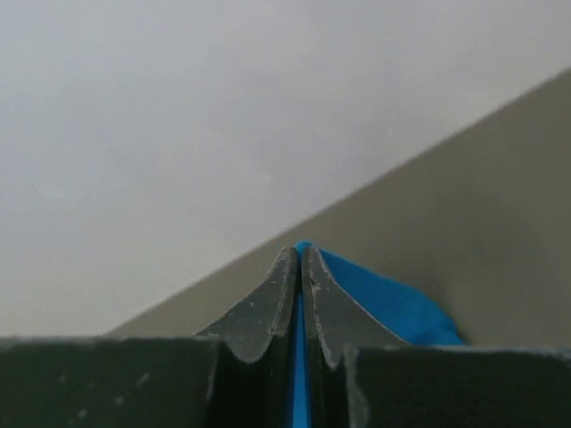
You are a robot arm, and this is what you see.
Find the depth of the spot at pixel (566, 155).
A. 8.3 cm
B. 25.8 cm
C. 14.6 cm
B
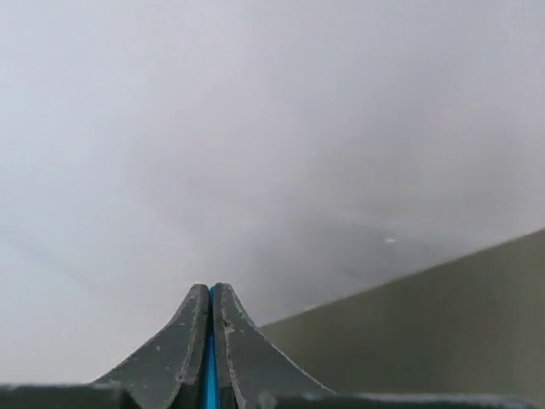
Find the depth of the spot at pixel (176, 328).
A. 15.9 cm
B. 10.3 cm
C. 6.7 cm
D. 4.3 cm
B
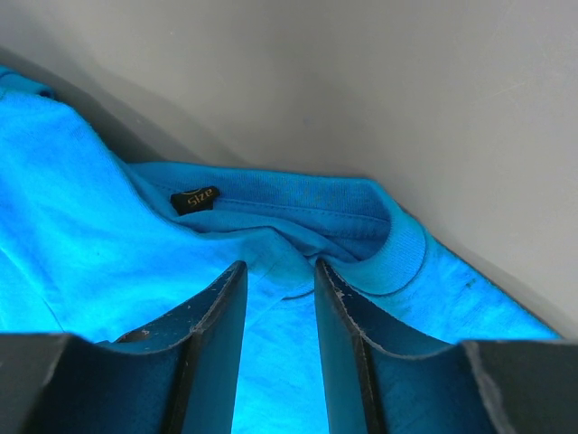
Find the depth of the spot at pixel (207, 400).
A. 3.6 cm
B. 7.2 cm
B
